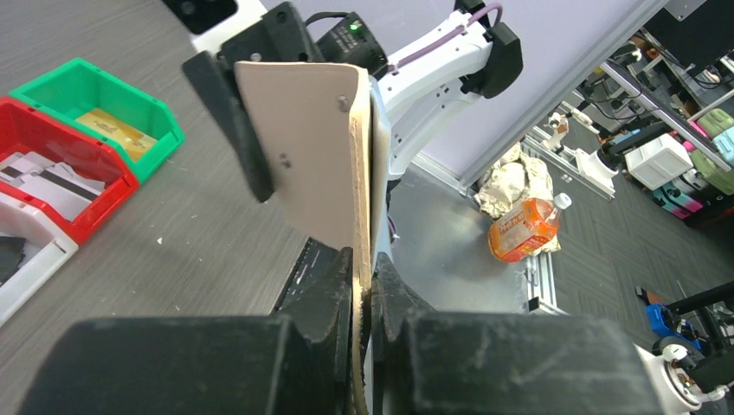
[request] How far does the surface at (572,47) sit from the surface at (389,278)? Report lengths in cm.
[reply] Approximately 78.4 cm.
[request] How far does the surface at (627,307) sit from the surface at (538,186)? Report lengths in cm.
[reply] Approximately 218.8 cm.
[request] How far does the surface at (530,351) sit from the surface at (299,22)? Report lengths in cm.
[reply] Approximately 25.4 cm.
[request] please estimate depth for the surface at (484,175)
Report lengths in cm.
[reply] That's 96.5 cm.
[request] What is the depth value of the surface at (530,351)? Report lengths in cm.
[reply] Roughly 3.2 cm from the viewpoint.
